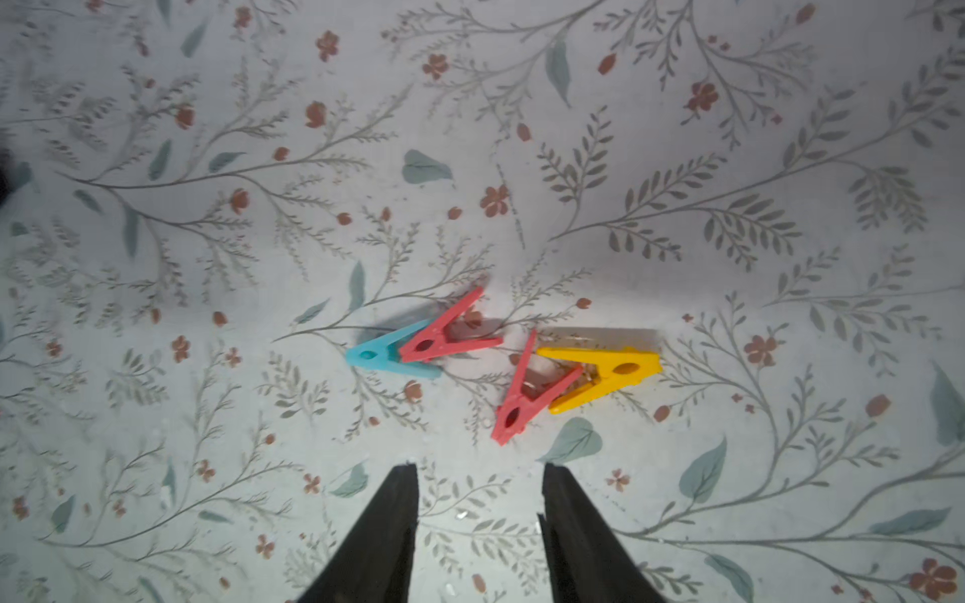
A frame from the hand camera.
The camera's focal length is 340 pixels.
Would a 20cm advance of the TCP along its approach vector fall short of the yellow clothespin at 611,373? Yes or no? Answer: No.
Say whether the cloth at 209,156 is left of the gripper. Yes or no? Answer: Yes.
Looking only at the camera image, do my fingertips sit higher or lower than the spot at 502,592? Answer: Higher.
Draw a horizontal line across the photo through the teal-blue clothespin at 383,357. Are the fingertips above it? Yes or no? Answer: No.
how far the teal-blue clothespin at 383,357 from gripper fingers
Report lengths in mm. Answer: 106mm.
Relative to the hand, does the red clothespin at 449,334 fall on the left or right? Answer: Left.
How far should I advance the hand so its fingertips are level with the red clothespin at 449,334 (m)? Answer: 0.094m.
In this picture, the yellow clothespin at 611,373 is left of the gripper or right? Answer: Right.
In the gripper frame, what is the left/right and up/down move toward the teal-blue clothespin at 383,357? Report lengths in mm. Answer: Left: 53mm and down: 23mm.
